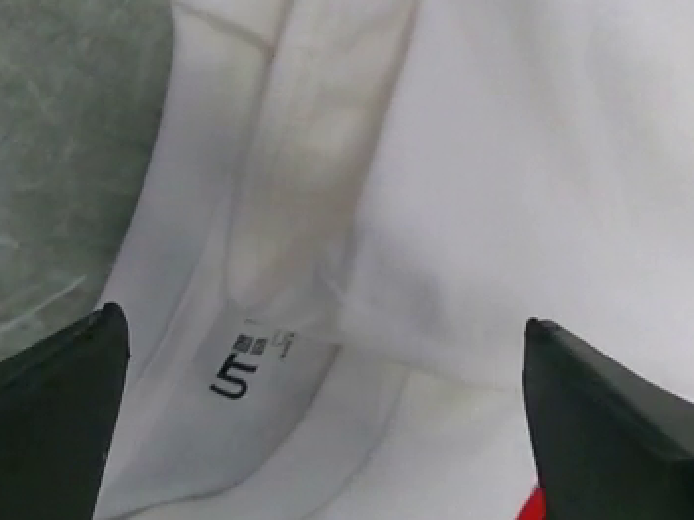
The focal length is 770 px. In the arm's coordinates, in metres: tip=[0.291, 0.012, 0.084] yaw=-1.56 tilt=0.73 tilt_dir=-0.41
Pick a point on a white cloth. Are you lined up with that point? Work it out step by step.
White cloth: pixel (568, 127)
Where the gripper would land, going straight down: (248, 251)
Offset right in the image ~ 0.098 m
Offset up in the image ~ 0.033 m
Image right, in the arm's axes = (cos(yaw), sin(yaw)) = (cos(-1.56), sin(-1.56)) = (0.011, -1.000)
Image up, in the arm's axes = (-sin(yaw), cos(yaw)) = (1.000, 0.011)
Move = offset right * image right + offset up * image up = 0.098 * (0.011, -1.000) + 0.033 * (1.000, 0.011) = (0.034, -0.098) m
New position = tip + move = (0.291, 0.012) + (0.034, -0.098) = (0.325, -0.086) m
Length of the move = sqrt(0.034**2 + (-0.098)**2) = 0.104 m
Lined up (within 0.02 m)? 0.104 >= 0.02, so no
